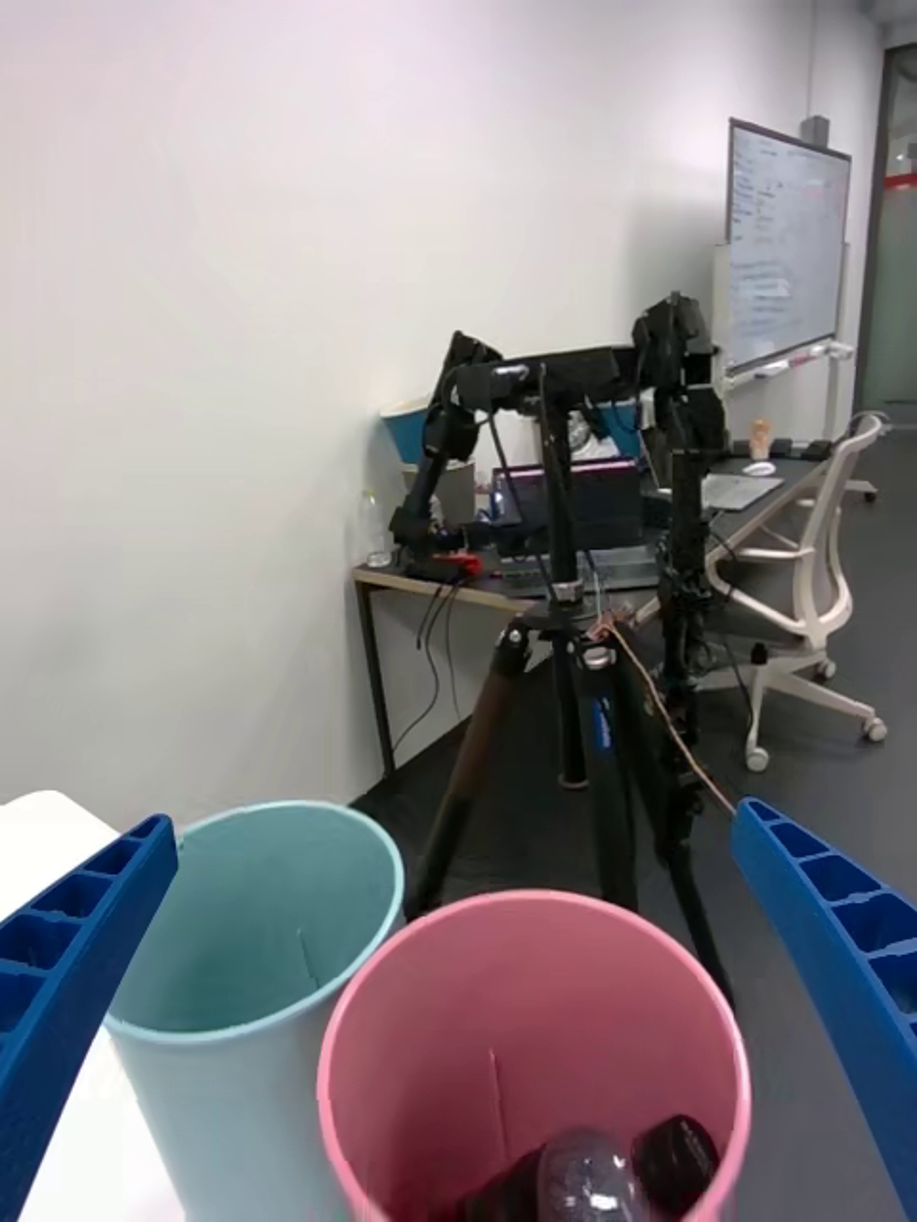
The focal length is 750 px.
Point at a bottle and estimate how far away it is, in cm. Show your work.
Location: (373, 531)
Opposite edges: (366, 491), (379, 565)
Size in the image = sqrt((379 - 366)^2 + (565 - 491)^2) = 75 px
True size ≈ 19.8 cm
Depth = focal length * true size / size in the image = 750 * 19.8 / 75 = 198.0 cm
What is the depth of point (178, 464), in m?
1.567
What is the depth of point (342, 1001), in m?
0.320
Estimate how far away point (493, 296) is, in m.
2.260
